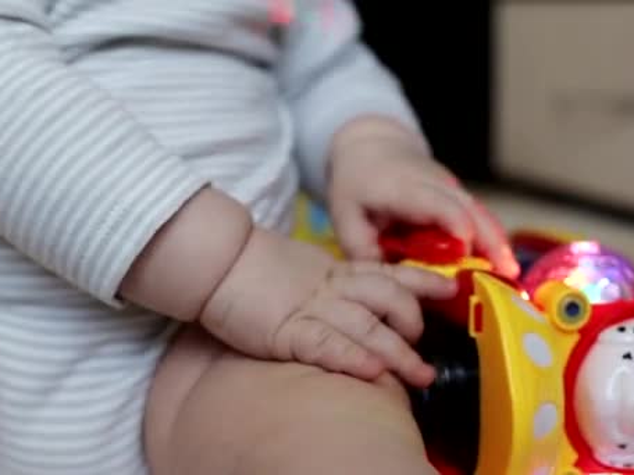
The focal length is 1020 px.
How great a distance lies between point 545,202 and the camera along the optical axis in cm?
155

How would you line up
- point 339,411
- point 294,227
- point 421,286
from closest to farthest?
point 339,411, point 421,286, point 294,227

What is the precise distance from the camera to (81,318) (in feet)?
1.82

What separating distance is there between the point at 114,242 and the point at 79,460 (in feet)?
0.44

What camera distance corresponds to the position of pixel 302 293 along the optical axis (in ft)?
1.65

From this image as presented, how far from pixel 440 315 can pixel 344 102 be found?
9.2 inches

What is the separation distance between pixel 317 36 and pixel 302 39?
1 centimetres

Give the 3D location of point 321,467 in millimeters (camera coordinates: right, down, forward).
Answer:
(2, 92, 407)

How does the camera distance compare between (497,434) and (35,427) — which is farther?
(35,427)

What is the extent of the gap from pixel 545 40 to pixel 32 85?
3.84 ft

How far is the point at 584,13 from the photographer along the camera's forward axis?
57.7 inches

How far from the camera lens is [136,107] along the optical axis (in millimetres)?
576

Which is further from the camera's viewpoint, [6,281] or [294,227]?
[294,227]

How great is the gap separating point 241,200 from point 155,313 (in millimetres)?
85

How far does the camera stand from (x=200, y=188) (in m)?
0.50

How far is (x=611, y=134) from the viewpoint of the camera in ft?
4.79

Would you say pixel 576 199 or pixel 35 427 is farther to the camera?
pixel 576 199

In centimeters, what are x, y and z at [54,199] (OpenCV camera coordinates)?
(-13, -2, 49)

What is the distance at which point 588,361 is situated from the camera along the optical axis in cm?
47

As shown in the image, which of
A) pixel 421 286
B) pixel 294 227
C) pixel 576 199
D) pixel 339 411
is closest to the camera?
pixel 339 411

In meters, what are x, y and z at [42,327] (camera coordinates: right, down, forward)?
(-0.15, 0.05, 0.55)

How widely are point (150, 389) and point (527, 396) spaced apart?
0.72 feet

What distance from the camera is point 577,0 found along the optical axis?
1473mm
